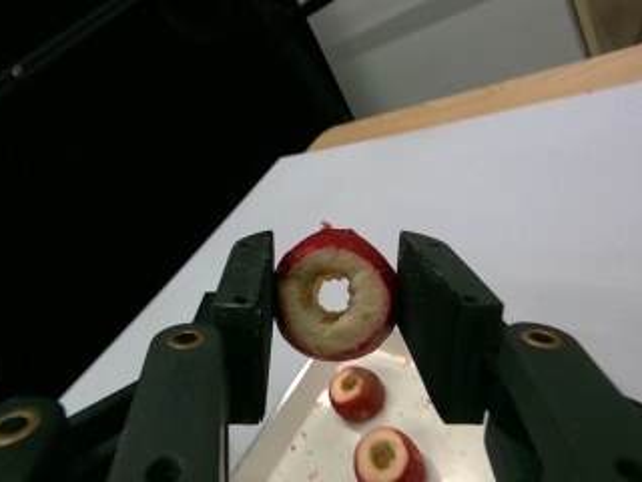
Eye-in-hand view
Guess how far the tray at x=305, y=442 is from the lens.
Looks like 24.2 cm.

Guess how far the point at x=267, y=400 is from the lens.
Looks like 28.7 cm.

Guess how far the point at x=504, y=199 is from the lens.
Looks like 30.2 cm.

